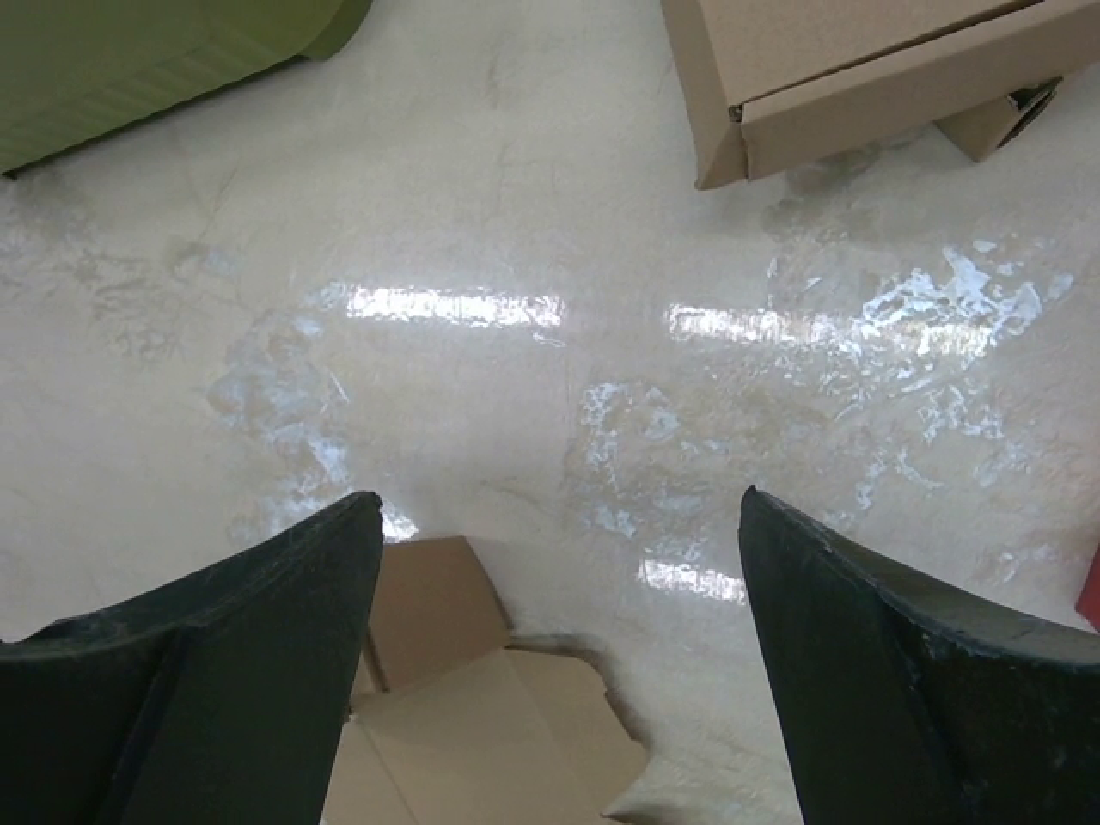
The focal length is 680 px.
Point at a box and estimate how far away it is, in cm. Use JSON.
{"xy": [793, 81], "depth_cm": 18.3}
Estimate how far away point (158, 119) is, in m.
0.399
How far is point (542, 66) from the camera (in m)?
0.329
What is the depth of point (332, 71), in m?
0.363
